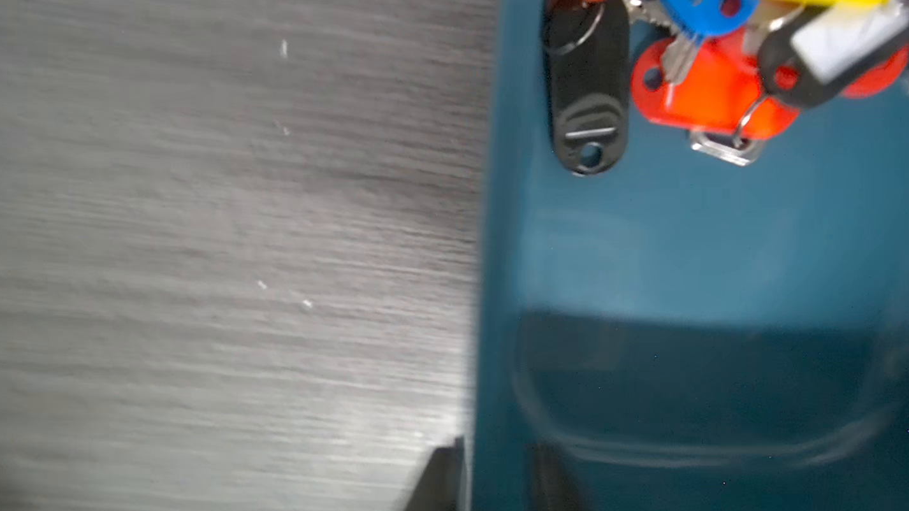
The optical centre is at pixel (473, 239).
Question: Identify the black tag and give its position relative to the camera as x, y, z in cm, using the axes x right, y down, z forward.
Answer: (2.7, -3.5, 10.9)

